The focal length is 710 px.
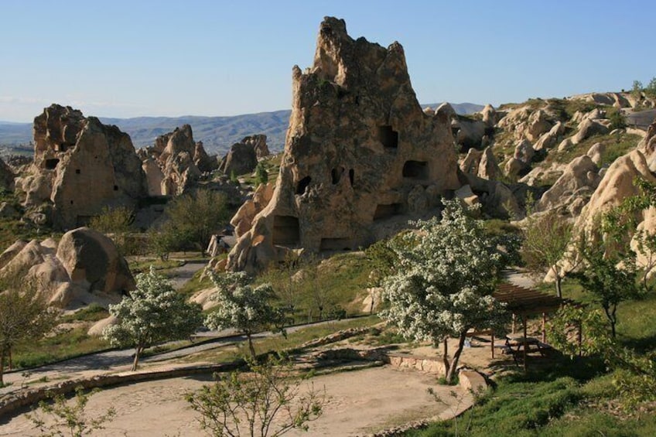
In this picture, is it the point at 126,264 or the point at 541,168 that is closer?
the point at 126,264

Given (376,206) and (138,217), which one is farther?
(138,217)

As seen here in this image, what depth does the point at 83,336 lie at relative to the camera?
1351 inches

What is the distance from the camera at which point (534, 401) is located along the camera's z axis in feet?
55.7

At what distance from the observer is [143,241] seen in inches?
2463

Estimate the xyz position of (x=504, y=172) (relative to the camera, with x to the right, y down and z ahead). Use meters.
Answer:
(18.02, -4.73, 72.44)

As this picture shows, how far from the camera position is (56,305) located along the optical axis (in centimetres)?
3919

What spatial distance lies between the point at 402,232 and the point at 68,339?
1782 cm

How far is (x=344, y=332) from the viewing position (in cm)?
2822

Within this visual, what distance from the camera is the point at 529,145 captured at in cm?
7650

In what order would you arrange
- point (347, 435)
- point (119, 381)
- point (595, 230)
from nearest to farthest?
1. point (347, 435)
2. point (119, 381)
3. point (595, 230)

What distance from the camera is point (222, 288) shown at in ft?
81.4

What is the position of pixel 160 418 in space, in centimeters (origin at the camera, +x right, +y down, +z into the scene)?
(-438, 523, 1856)

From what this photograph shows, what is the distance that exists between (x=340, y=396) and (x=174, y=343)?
46.5ft

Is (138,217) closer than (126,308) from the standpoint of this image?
No

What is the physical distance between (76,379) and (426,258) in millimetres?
11546

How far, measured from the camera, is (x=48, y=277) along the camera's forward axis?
1606 inches

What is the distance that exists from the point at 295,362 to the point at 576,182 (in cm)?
3346

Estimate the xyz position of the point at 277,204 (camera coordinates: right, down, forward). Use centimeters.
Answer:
(-331, -91, 4641)

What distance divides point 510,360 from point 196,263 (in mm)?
38651

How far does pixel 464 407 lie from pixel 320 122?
31.2 metres

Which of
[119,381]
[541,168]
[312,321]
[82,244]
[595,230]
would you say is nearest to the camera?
[119,381]

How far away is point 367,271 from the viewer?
132ft
